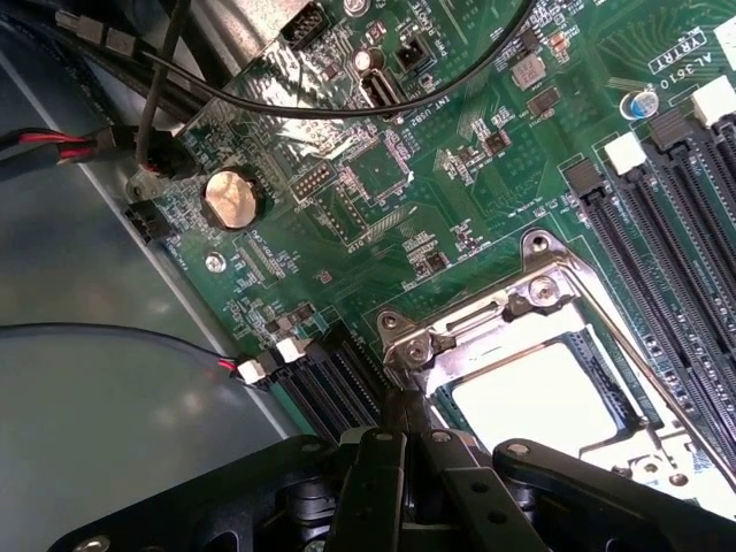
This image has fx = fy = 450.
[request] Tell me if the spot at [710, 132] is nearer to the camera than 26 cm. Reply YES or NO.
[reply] YES
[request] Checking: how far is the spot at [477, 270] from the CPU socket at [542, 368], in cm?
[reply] Approx. 3.7 cm
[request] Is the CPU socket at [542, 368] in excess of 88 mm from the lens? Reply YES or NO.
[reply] YES
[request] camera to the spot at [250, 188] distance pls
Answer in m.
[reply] Approx. 0.153 m
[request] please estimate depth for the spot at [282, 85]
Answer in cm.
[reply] Approx. 14.3 cm
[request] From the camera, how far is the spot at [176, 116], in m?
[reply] Approx. 0.164 m
